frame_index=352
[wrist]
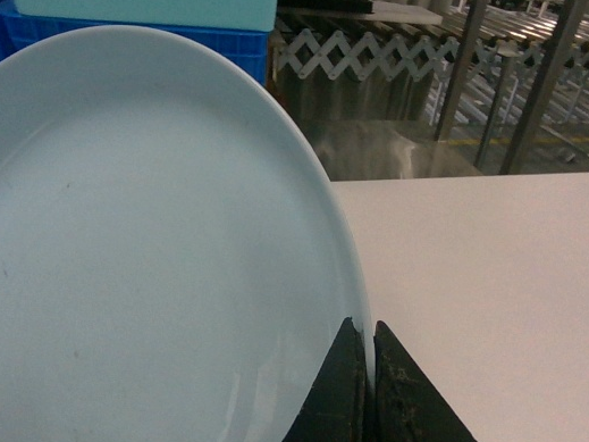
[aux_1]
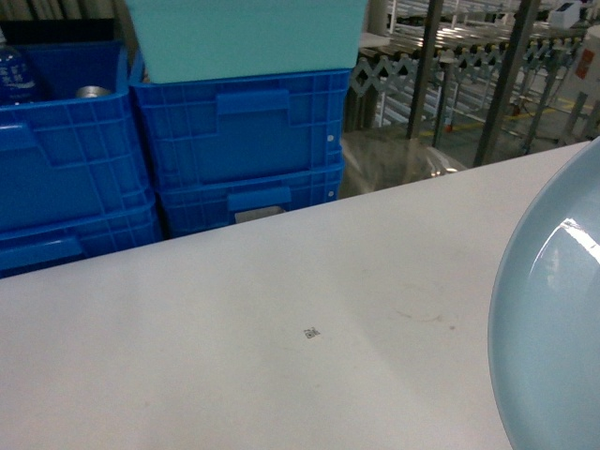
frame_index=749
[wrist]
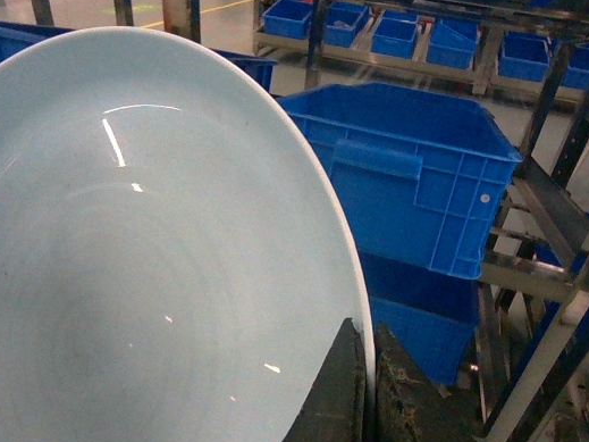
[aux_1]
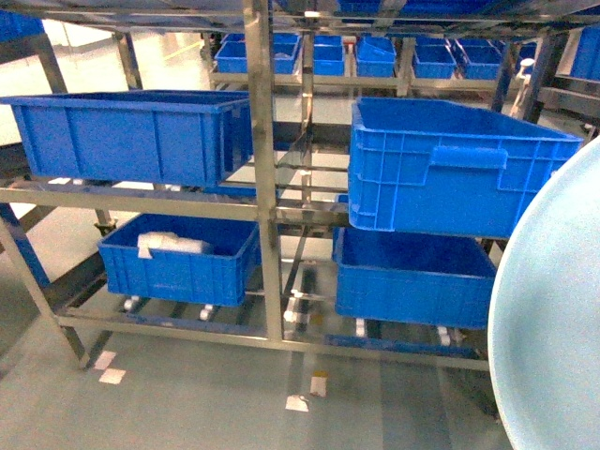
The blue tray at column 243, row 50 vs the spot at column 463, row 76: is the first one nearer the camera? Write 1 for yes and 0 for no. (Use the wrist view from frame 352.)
1

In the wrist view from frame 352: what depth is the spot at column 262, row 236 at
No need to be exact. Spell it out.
twelve centimetres

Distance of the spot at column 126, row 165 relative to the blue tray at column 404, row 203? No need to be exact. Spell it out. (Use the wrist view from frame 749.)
forty-six centimetres

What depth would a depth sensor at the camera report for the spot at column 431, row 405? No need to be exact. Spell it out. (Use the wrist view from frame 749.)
seven centimetres

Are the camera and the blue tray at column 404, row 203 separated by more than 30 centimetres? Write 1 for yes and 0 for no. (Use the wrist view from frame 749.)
1

